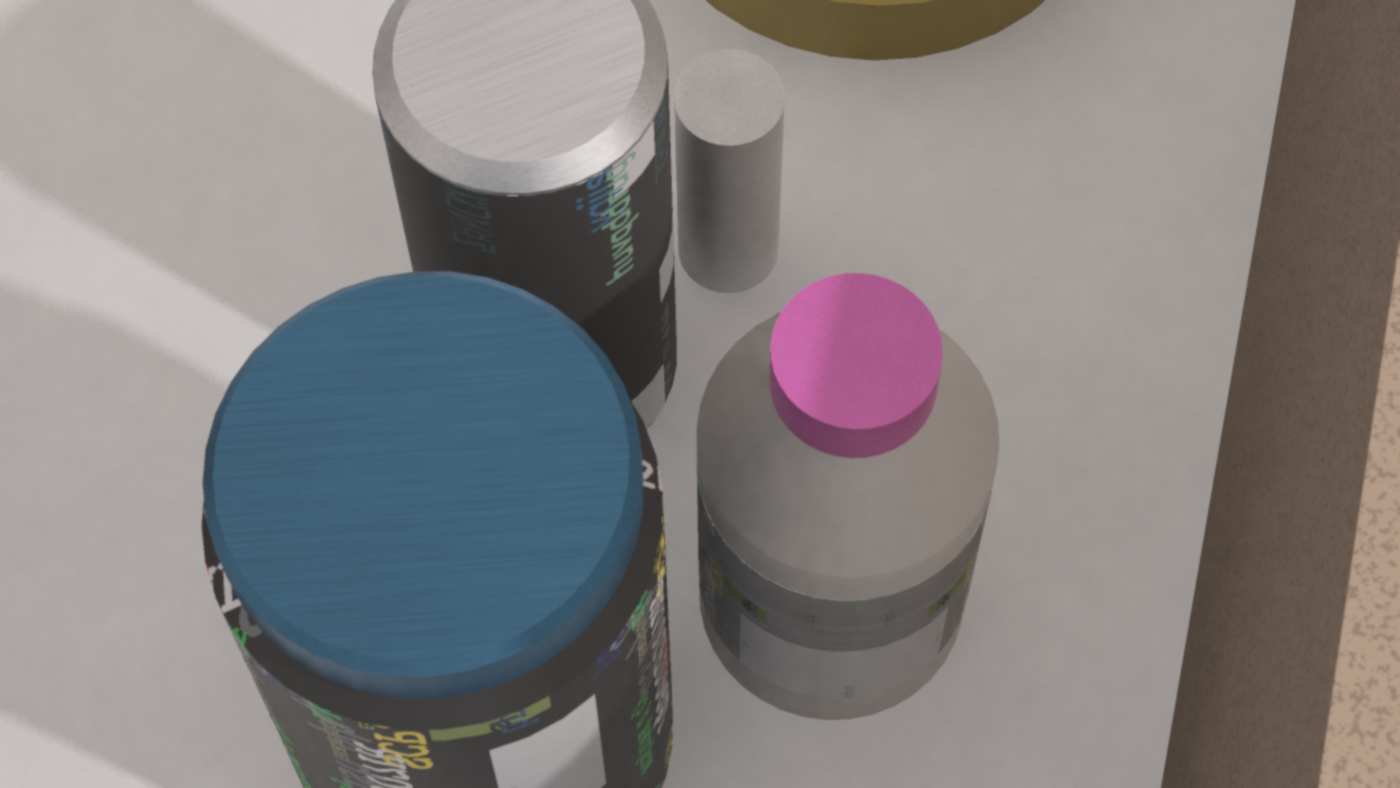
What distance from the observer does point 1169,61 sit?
2.184 feet

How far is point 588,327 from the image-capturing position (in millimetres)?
560

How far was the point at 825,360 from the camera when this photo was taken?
500 mm

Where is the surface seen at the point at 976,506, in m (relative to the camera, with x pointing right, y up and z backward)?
(0.051, -0.021, -0.528)

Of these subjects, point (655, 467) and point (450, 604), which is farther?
point (655, 467)

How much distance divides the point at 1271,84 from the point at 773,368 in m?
0.213

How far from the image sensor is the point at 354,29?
2.200ft

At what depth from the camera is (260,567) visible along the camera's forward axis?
458mm

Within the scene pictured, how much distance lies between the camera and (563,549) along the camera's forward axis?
459 millimetres

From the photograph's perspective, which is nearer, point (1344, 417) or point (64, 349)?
point (1344, 417)

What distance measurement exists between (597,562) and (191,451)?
0.636 ft

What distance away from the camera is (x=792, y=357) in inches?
19.70

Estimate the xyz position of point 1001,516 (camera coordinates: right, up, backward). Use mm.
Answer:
(65, -26, -620)

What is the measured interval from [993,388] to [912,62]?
0.084 meters

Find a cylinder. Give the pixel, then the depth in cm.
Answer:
(728, 168), 58.9 cm

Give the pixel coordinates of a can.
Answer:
[541,162]

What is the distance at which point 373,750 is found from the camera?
482 mm

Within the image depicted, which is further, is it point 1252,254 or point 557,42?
point 1252,254

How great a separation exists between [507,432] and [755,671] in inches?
5.43
